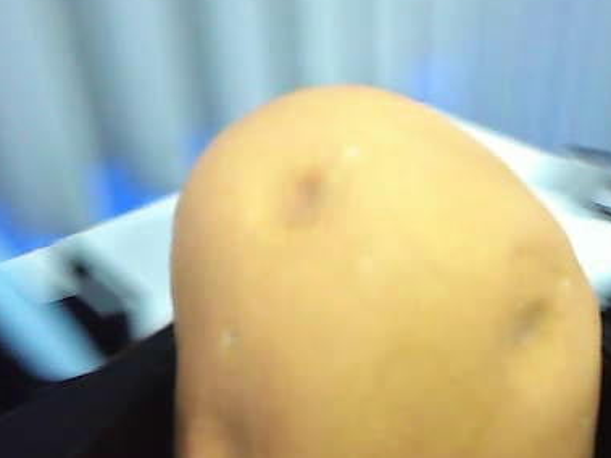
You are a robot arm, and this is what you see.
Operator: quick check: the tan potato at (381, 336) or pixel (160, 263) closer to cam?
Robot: The tan potato at (381, 336)
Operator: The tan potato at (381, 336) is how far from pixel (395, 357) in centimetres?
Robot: 0.3 centimeters
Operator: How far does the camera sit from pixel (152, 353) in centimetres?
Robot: 11.5 centimeters
